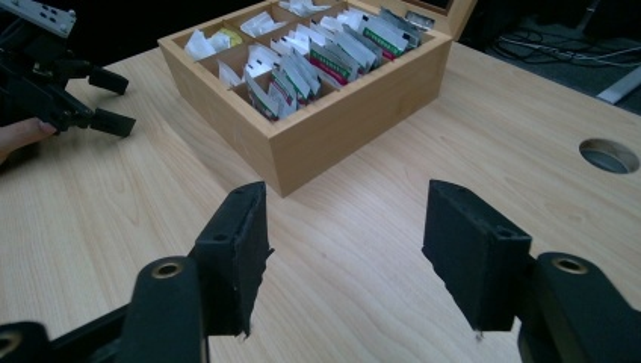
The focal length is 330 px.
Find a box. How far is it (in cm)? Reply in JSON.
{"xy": [291, 147], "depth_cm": 27.1}
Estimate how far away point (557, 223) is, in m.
0.274
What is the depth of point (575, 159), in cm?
31.9
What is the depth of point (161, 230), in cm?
28.9
